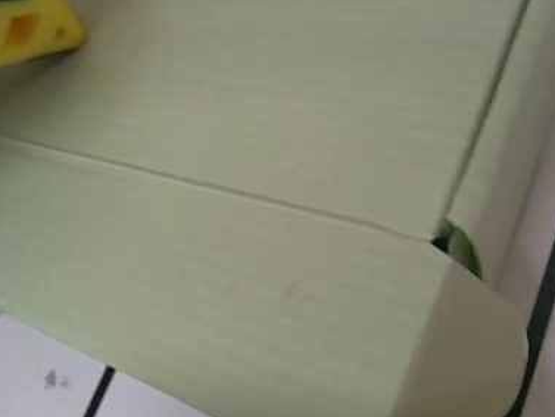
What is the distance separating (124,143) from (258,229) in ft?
0.143

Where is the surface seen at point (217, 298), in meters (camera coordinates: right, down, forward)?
(-0.010, 0.016, 0.100)

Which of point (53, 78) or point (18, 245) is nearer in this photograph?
point (18, 245)

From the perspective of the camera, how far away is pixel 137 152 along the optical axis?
12.6cm

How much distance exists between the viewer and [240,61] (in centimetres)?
12.6

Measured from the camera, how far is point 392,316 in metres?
0.086

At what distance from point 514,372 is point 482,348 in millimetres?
19

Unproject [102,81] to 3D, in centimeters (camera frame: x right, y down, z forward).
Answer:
(-4.2, -3.0, 14.3)

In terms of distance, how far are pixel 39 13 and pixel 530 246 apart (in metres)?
0.122

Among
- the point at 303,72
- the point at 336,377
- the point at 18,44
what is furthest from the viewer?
the point at 18,44

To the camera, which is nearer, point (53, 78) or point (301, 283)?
point (301, 283)

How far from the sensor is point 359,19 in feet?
0.386

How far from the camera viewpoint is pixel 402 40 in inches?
4.36

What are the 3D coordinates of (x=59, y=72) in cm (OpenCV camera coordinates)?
(-5.6, -3.4, 15.3)

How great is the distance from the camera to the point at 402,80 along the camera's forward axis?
0.350 ft

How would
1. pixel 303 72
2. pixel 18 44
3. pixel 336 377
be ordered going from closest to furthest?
pixel 336 377, pixel 303 72, pixel 18 44

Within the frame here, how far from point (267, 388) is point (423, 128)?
0.165ft

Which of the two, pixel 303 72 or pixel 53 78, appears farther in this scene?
pixel 53 78

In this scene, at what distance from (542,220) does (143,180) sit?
87 mm

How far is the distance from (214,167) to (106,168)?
0.028m

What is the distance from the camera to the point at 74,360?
0.536 ft

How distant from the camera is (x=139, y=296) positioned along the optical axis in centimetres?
10.7

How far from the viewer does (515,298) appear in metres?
0.124
